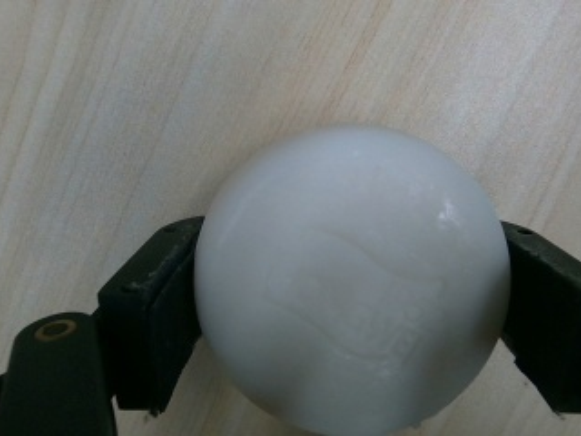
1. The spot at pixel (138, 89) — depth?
4.1 inches.
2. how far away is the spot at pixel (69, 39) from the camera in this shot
4.0 inches.
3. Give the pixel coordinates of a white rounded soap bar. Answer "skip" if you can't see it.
(351, 282)
